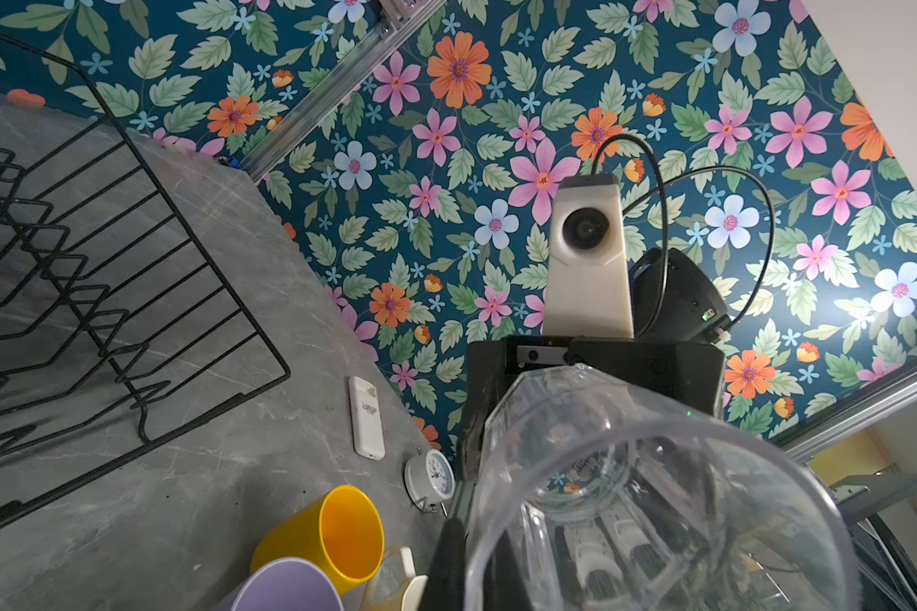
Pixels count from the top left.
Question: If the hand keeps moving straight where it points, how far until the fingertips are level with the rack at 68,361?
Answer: 8.5 in

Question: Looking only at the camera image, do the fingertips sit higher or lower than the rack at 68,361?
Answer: Lower

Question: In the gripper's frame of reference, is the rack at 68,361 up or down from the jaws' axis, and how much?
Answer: Down: 3.3 in

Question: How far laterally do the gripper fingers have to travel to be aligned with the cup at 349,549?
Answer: Left: 4.9 in

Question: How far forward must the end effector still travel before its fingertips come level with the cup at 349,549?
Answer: 7.2 in

